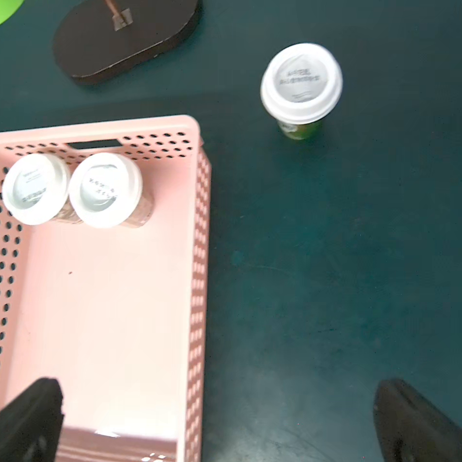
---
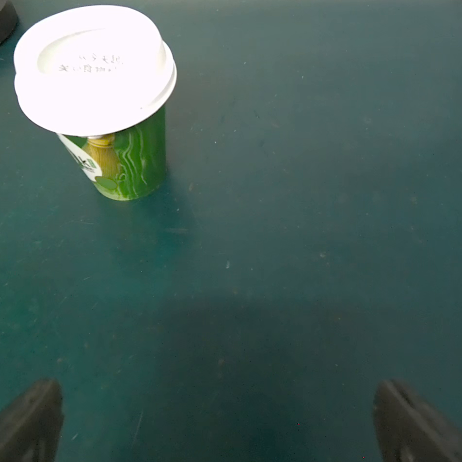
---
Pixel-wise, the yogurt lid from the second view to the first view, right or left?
right
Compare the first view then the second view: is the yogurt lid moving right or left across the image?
left
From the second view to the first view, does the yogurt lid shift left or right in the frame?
right
